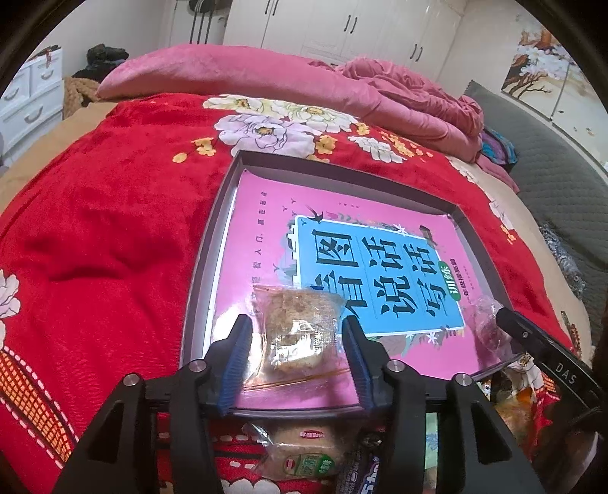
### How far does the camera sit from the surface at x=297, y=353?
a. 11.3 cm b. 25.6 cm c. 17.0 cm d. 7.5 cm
a

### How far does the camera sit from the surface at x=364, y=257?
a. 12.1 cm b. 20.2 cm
b

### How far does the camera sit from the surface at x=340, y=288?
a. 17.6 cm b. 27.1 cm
a

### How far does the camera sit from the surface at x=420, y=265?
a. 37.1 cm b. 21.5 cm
b

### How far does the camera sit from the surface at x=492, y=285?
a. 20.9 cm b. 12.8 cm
a

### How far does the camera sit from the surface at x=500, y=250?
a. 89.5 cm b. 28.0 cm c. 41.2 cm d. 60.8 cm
b

